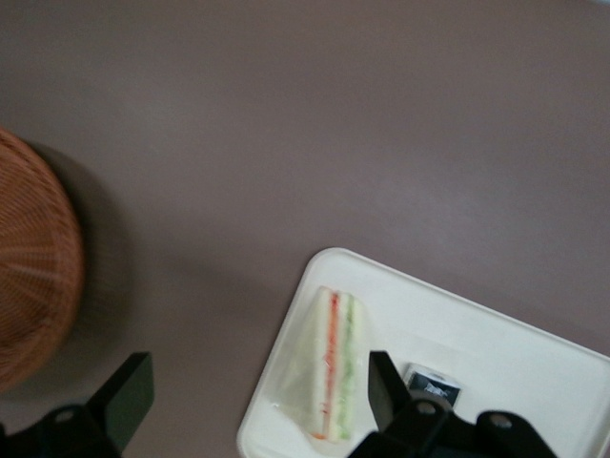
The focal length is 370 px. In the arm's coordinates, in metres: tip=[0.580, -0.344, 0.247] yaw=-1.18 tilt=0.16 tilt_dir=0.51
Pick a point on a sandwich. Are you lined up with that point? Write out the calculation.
Sandwich: pixel (329, 367)
Spot straight below the gripper: (299, 279)
Offset right in the image ≈ 0.030 m
Offset up in the image ≈ -0.097 m
Image right, in the arm's axes = (cos(yaw), sin(yaw)) = (cos(-1.18), sin(-1.18)) = (0.381, -0.925)
Image up, in the arm's axes = (-sin(yaw), cos(yaw)) = (0.925, 0.381)
Move = offset right × image right + offset up × image up = 0.030 × (0.381, -0.925) + (-0.097) × (0.925, 0.381) = (-0.078, -0.065) m
New position = tip + move = (0.580, -0.344) + (-0.078, -0.065) = (0.502, -0.409) m
Length of the move = √((-0.078)² + (-0.065)²) = 0.102 m
Lined up (within 0.02 m)? 0.102 ≥ 0.02, so no
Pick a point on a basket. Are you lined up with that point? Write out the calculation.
Basket: pixel (30, 277)
Spot straight below the gripper: (299, 279)
Offset right in the image ≈ -0.294 m
Offset up in the image ≈ 0.008 m
Image right, in the arm's axes = (cos(yaw), sin(yaw)) = (cos(-1.18), sin(-1.18)) = (0.381, -0.925)
Image up, in the arm's axes = (-sin(yaw), cos(yaw)) = (0.925, 0.381)
Move = offset right × image right + offset up × image up = -0.294 × (0.381, -0.925) + 0.008 × (0.925, 0.381) = (-0.105, 0.275) m
New position = tip + move = (0.580, -0.344) + (-0.105, 0.275) = (0.475, -0.069) m
Length of the move = √((-0.105)² + 0.275²) = 0.294 m
Lined up (within 0.02 m)? 0.294 ≥ 0.02, so no
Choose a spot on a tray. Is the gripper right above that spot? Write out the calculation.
Tray: pixel (496, 363)
Spot straight below the gripper: (299, 279)
Offset right in the image ≈ 0.211 m
Offset up in the image ≈ -0.092 m
Image right, in the arm's axes = (cos(yaw), sin(yaw)) = (cos(-1.18), sin(-1.18)) = (0.381, -0.925)
Image up, in the arm's axes = (-sin(yaw), cos(yaw)) = (0.925, 0.381)
Move = offset right × image right + offset up × image up = 0.211 × (0.381, -0.925) + (-0.092) × (0.925, 0.381) = (-0.005, -0.230) m
New position = tip + move = (0.580, -0.344) + (-0.005, -0.230) = (0.575, -0.574) m
Length of the move = √((-0.005)² + (-0.230)²) = 0.230 m
Lined up (within 0.02 m)? 0.230 ≥ 0.02, so no
